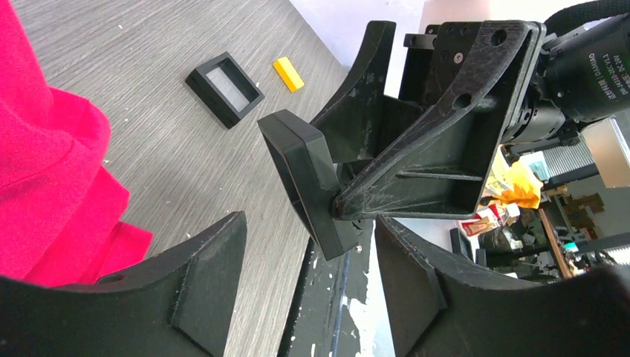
Q1. which way does the yellow block at (283, 66) need to move to get to the red garment at (68, 245)? left or right?
A1. left

Q2. Moving the red garment at (68, 245) toward the yellow block at (283, 66): up or down, as seen in the picture?
A2. up

Q3. Seen from the camera, does the red garment at (68, 245) have to move closer or farther to get over to the yellow block at (283, 66)?
A3. farther

